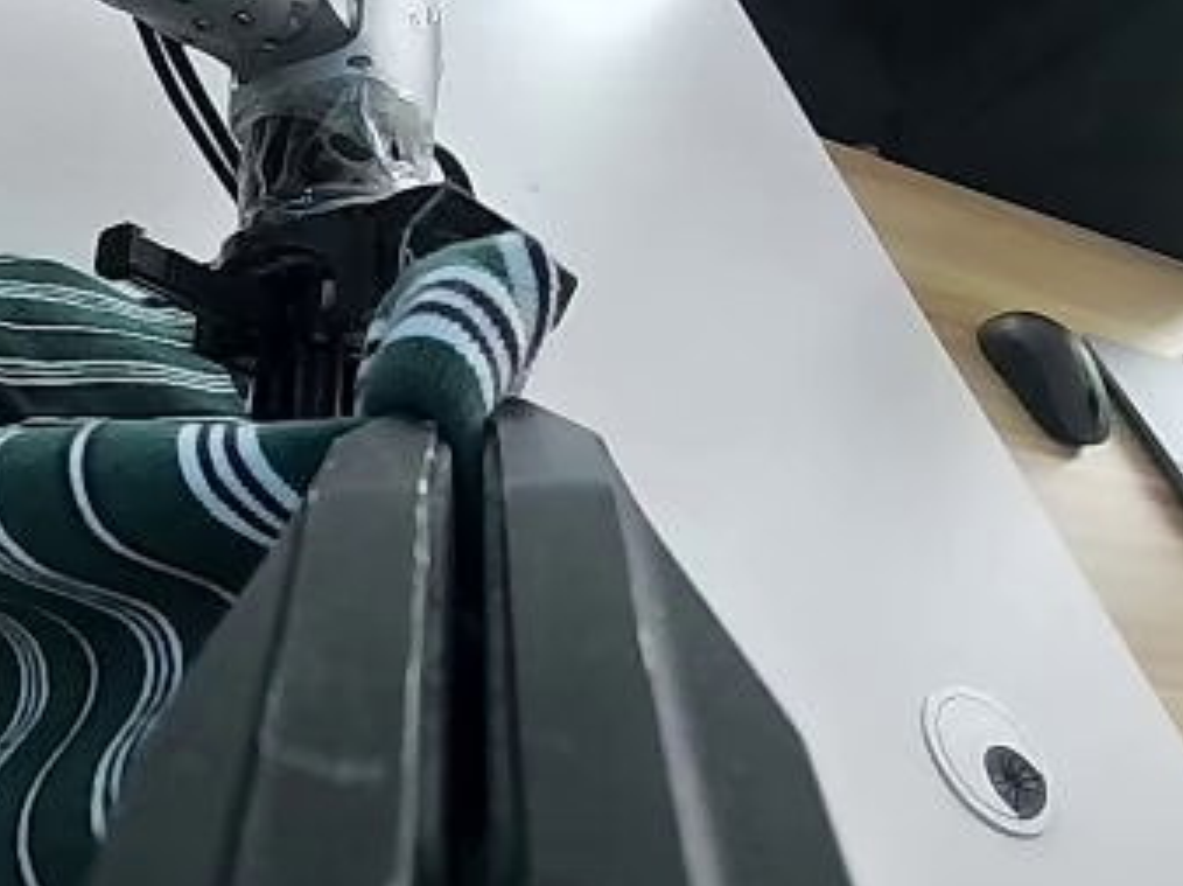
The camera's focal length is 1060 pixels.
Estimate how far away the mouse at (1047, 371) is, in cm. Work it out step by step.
Actual size: about 10.2 cm
Opposite edges: (1002, 315), (1104, 440)
Size in pixels = sqrt((1104 - 1002)^2 + (440 - 315)^2) = 161 px
Depth = focal length * actual size / size in pixels = 1060 * 10.2 / 161 = 67.2 cm
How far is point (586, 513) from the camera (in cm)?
7.3
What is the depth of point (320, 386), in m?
0.273
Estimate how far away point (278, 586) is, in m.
0.069
